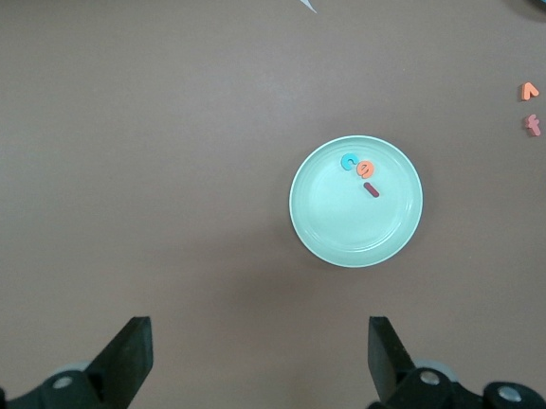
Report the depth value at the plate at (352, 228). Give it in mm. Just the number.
562

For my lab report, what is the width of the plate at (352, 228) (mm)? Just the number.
197

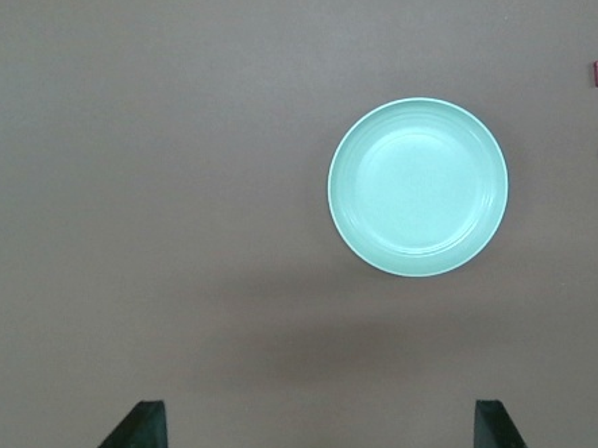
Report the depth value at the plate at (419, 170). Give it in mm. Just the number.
587

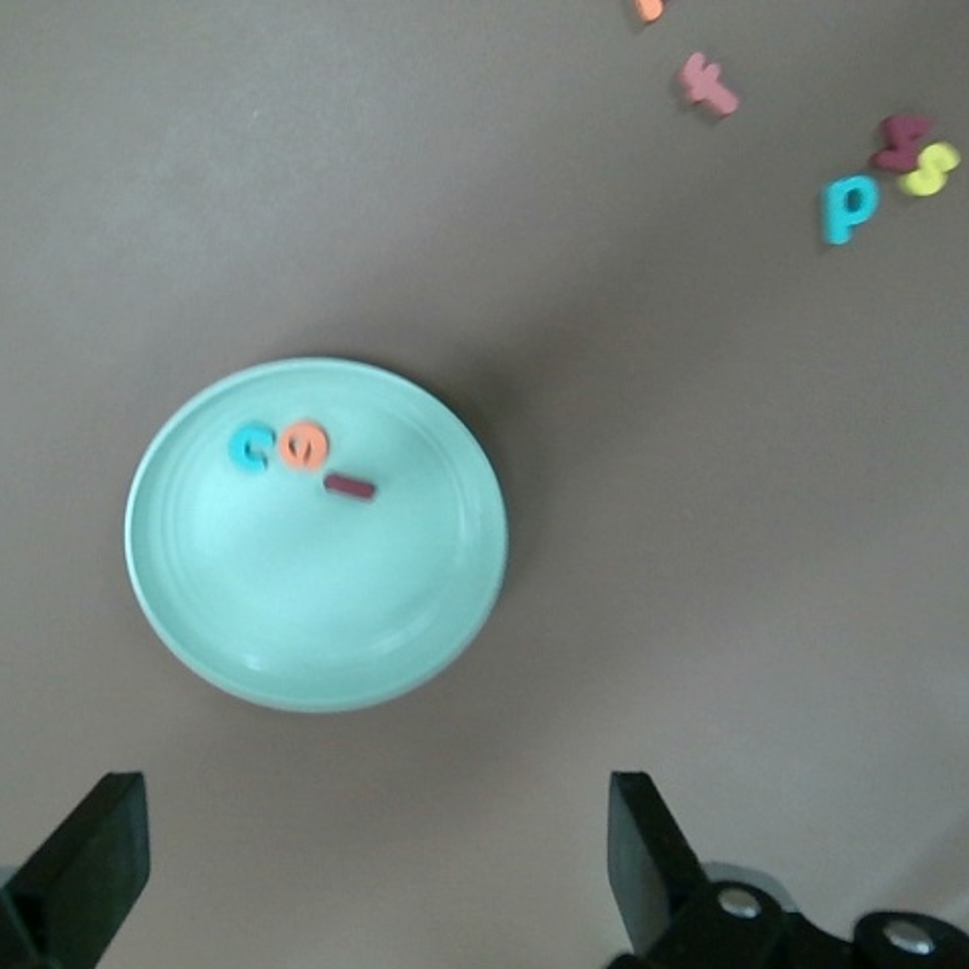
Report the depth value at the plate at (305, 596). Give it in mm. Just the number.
436

